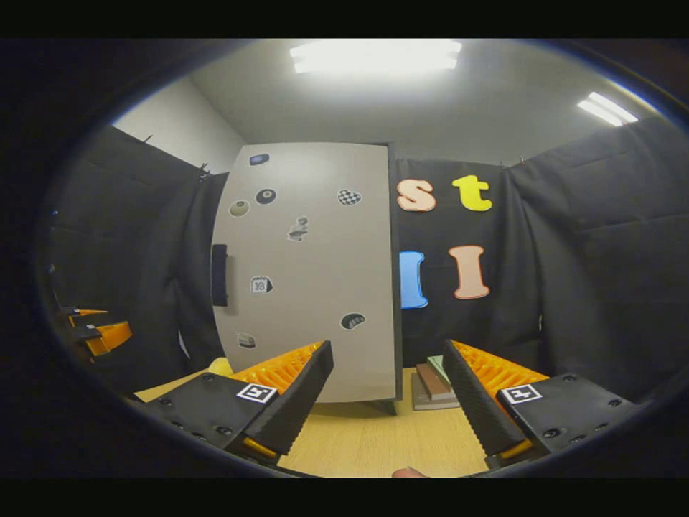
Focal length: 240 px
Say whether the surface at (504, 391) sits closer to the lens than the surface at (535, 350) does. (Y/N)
Y

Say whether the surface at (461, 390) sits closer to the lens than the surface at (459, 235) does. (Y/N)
Y

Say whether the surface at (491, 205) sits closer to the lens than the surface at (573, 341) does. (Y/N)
N

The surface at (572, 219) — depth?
22.7 inches

